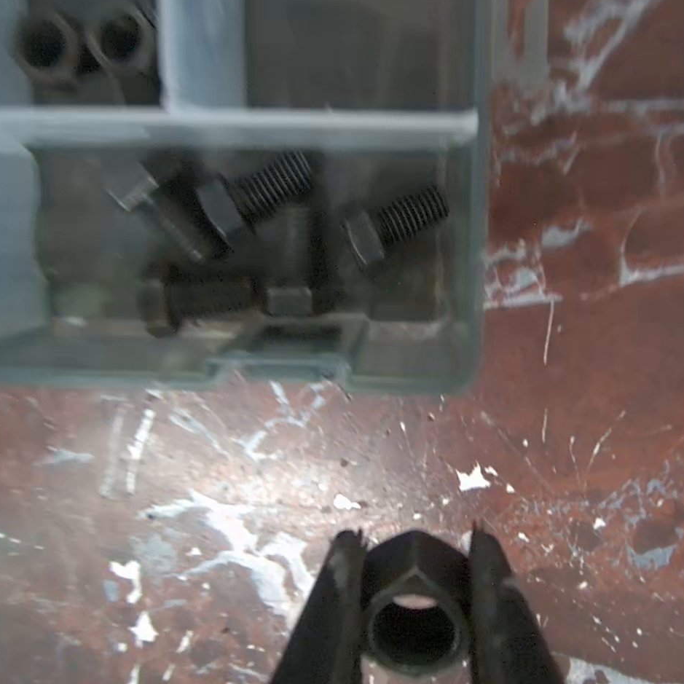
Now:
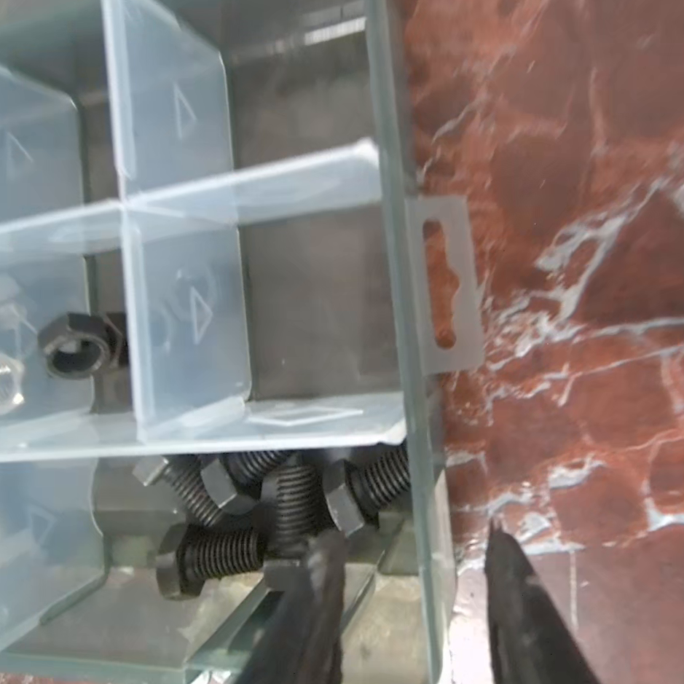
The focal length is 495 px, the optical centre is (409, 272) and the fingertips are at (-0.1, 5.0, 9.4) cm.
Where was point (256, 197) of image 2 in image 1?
out of view
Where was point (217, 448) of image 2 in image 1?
[259, 128]
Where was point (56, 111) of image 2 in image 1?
out of view
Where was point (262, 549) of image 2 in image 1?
[259, 286]
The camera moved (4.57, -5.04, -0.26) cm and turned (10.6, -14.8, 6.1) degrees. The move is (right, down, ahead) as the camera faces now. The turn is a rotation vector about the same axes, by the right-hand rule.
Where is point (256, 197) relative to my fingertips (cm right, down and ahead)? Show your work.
Match in image 1: out of view, so can't triangulate
Depth by eye ≈ 14.9 cm
Right of the camera ≈ -4.6 cm
Down from the camera ≈ -2.1 cm
From the fingertips = (right, down, depth) − fingertips = (-4.6, -2.1, 14.9) − (-0.1, 5.0, 9.4) = (-4.5, -7.1, 5.5) cm
Between the fingers? no
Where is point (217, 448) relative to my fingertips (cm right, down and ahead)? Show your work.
Match in image 1: (259, 128)
Lens distortion: small, but non-square pixels can throw off triangulation
Depth by eye ≈ 12.6 cm
Right of the camera ≈ -4.9 cm
Down from the camera ≈ 4.2 cm
From the fingertips = (right, down, depth) − fingertips = (-4.9, 4.2, 12.6) − (-0.1, 5.0, 9.4) = (-4.8, -0.8, 3.2) cm
Between the fingers? no
